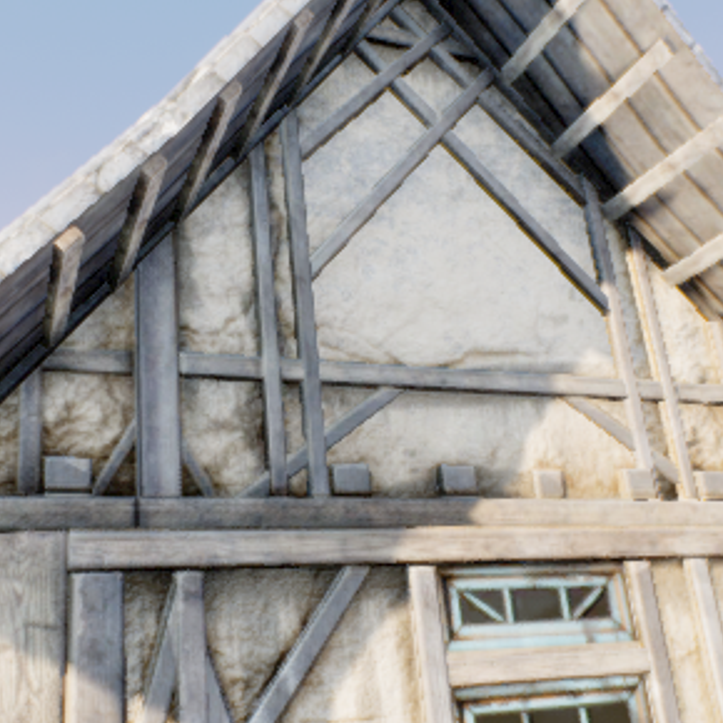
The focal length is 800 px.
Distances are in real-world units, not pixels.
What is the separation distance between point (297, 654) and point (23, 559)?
3.22 ft

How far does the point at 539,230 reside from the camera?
4.04 meters

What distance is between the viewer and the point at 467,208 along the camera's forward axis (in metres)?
3.95

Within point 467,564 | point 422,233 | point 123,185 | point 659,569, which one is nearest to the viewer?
point 123,185

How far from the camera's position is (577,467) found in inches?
145

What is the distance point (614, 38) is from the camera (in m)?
3.85

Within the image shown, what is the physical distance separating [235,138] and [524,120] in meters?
1.71

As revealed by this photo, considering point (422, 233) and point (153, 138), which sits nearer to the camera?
point (153, 138)

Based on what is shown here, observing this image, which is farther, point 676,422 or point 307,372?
point 676,422

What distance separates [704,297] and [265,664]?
9.64 ft

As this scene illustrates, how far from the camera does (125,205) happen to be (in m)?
2.47

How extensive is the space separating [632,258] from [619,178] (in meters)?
0.40

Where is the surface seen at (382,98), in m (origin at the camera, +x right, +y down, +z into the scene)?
(0.08, -1.26, 3.97)

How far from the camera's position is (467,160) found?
4.01m

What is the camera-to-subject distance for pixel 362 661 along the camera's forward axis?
282 centimetres

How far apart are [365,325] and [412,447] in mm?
559

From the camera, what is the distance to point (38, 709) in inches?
90.9

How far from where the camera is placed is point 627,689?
3241 millimetres

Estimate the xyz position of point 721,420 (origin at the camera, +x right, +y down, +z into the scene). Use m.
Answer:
(1.71, 0.30, 4.14)

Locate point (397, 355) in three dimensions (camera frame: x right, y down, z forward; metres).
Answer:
(0.14, -0.02, 3.48)

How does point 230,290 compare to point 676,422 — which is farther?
point 676,422

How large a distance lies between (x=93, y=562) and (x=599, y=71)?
3.16 meters

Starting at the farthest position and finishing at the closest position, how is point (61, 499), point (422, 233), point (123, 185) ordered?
point (422, 233), point (61, 499), point (123, 185)
